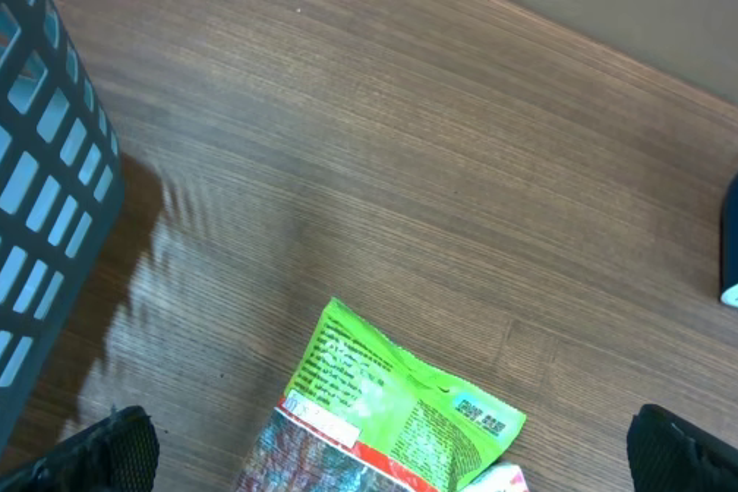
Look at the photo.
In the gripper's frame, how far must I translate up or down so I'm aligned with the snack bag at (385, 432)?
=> 13.2 cm down
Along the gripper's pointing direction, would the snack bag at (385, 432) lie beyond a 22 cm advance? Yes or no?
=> no
